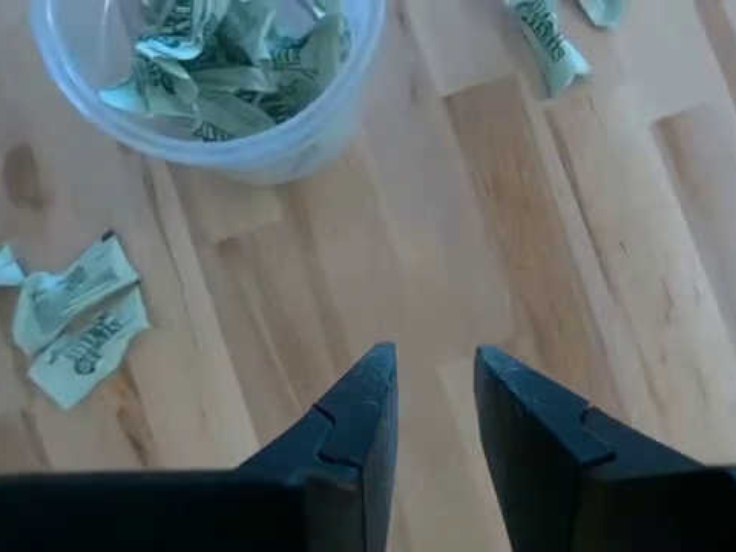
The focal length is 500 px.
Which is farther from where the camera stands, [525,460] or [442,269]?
[442,269]

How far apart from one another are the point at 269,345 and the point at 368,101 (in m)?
0.124

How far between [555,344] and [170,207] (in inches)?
7.52

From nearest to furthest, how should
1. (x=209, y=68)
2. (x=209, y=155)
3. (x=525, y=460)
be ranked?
(x=525, y=460) → (x=209, y=155) → (x=209, y=68)

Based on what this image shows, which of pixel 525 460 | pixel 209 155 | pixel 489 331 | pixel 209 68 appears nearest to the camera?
pixel 525 460

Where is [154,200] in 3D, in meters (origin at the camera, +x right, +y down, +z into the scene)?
(-0.100, -0.036, 0.238)

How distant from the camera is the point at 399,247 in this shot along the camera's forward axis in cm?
23.2

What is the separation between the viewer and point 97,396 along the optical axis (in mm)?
233

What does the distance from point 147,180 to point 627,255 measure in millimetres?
229

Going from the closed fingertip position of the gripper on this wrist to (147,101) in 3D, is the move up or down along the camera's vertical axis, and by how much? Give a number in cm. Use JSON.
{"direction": "up", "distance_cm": 7.4}

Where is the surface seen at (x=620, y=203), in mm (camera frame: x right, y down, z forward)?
(120, -35, 230)

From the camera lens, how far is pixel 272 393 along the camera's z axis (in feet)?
0.756

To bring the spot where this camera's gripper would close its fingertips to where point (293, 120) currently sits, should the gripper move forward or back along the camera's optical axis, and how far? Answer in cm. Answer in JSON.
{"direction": "forward", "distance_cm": 4.2}

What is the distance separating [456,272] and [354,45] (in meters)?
0.113

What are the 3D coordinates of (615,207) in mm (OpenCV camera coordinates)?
(118, -32, 229)

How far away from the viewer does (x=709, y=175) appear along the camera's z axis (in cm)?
22.8

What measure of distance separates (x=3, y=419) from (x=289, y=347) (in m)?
0.135

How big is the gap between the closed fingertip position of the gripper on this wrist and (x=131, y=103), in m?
0.126

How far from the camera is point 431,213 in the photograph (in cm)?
23.3

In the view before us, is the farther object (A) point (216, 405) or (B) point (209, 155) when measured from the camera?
(A) point (216, 405)

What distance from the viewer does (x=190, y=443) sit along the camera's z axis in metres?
0.230

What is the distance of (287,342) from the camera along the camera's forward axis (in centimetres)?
23.2

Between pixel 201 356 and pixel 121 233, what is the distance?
0.069 meters

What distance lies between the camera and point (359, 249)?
0.233m

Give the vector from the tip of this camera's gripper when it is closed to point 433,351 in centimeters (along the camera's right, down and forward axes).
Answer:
(1.4, 1.6, 12.1)

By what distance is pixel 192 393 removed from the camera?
0.761 ft
